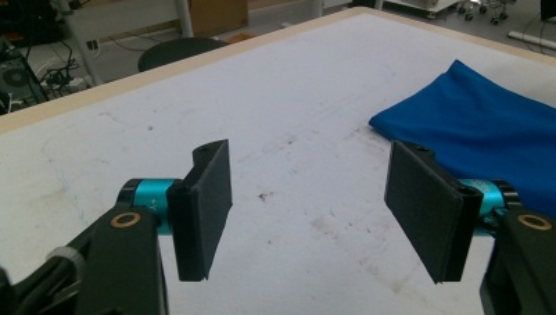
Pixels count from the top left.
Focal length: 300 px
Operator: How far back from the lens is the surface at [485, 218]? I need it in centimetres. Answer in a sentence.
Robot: The surface at [485, 218] appears at a camera distance of 7.6 cm.
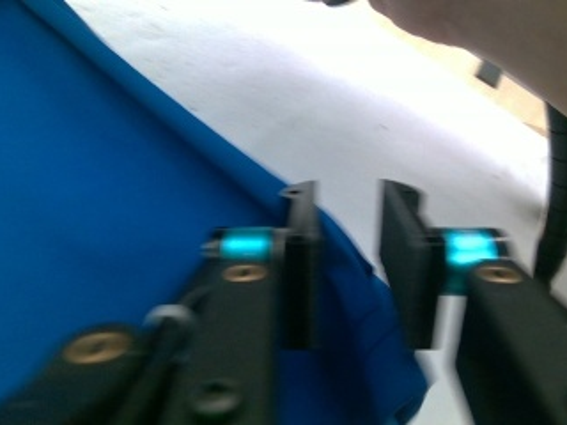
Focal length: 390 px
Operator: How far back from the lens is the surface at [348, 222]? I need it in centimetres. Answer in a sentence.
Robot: The surface at [348, 222] appears at a camera distance of 16.3 cm.
